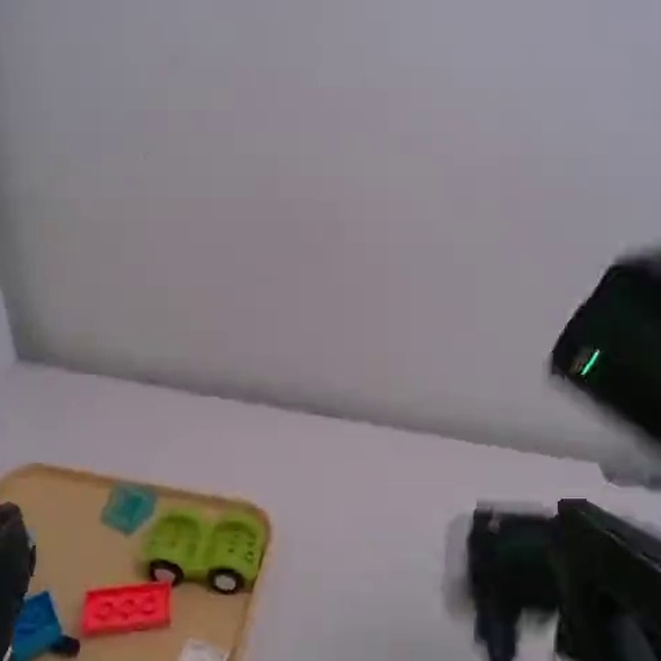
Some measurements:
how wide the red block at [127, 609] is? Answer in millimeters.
34
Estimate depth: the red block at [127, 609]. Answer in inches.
15.7
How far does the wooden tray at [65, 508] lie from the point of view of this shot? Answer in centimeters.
49.2
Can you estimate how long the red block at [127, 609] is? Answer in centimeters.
6.4
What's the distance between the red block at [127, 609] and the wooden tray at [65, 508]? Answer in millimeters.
134
